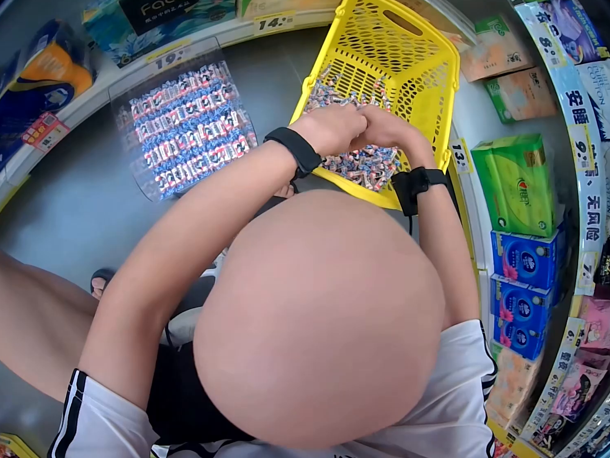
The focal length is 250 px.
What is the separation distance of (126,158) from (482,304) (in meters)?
1.146

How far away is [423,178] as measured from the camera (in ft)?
1.005

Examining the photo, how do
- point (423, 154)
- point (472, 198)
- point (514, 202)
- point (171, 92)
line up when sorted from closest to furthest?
point (423, 154) → point (171, 92) → point (514, 202) → point (472, 198)

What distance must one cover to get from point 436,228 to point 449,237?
22 mm

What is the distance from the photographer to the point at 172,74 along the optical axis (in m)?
0.449

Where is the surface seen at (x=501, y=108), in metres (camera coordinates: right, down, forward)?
(0.652, -0.414, 0.571)

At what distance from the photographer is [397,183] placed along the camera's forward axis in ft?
1.228

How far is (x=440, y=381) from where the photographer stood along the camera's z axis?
0.206 m

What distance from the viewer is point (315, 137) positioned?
257 millimetres

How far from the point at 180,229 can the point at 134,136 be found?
1.479 feet

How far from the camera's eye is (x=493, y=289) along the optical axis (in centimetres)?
65.4

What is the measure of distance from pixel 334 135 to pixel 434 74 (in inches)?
18.06

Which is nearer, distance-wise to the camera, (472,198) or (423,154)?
(423,154)

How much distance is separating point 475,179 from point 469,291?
49.3 centimetres

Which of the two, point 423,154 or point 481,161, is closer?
point 423,154

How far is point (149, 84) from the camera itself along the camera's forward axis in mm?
441

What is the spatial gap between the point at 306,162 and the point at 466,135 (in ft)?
1.952

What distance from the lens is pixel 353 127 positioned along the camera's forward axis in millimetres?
315

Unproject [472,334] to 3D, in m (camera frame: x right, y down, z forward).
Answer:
(0.200, 0.121, 0.230)

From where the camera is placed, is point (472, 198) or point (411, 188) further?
point (472, 198)

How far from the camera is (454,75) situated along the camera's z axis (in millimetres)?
418

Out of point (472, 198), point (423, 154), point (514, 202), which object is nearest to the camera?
point (423, 154)

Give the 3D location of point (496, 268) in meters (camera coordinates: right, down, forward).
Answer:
(0.653, 0.122, 0.664)
